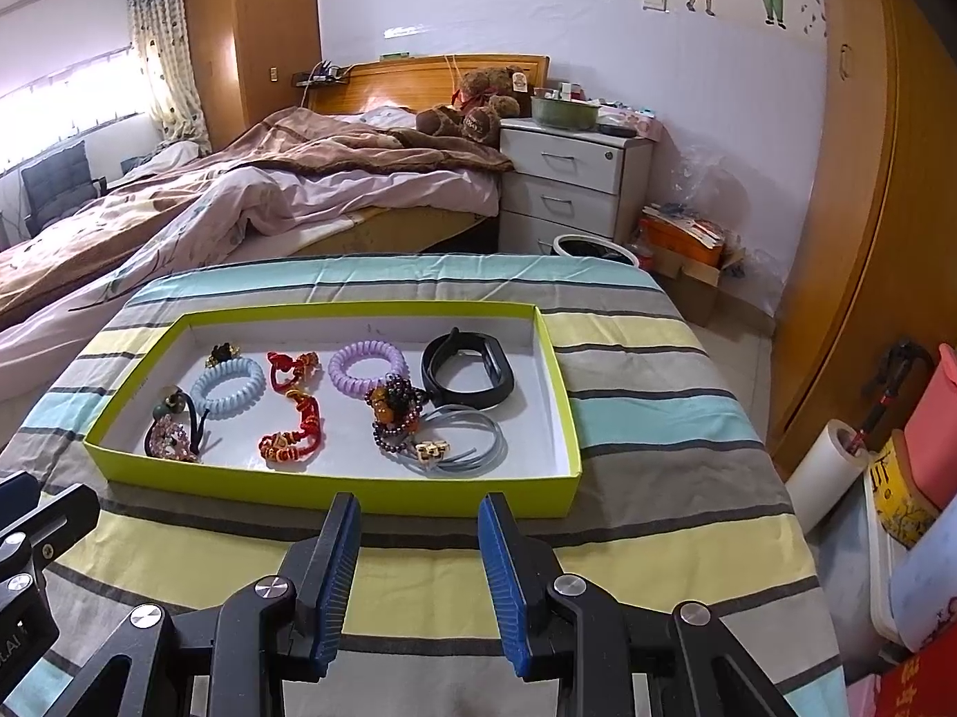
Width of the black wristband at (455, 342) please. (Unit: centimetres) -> 5.7 cm.
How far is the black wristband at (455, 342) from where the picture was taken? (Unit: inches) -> 11.3 in.
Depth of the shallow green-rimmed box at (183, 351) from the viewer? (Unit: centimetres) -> 30.8 cm.
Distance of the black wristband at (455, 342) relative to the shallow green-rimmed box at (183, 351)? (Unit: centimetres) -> 21.7 cm.
